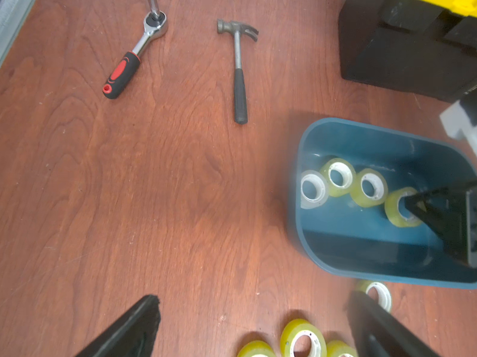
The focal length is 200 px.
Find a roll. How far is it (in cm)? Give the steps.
Position in the image: (339, 165)
Endpoints: (332, 159), (346, 193)
Size in pixels = √((346 − 332)² + (193 − 159)²) = 37 px
Actual size ≈ 4.8 cm
Depth = focal length × actual size / size in pixels = 200 × 4.8 / 37 = 25.9 cm
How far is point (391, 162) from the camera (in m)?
0.30
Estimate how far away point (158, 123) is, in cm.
27.3
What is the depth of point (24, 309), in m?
0.20
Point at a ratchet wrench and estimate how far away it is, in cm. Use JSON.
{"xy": [156, 20], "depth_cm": 29.9}
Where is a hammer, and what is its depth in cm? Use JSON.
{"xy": [234, 28], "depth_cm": 32.2}
